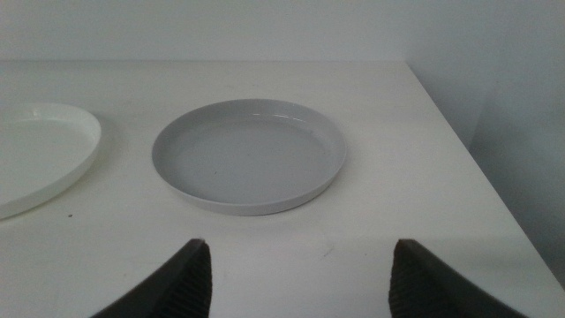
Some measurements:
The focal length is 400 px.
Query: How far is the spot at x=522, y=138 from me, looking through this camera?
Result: 568 mm
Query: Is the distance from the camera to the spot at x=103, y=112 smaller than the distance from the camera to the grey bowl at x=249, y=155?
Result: No
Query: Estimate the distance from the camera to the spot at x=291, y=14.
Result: 585 mm
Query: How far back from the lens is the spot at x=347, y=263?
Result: 299 mm
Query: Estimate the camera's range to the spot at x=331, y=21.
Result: 590 mm
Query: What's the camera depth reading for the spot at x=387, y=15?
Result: 584 mm
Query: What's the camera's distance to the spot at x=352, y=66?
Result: 607 mm
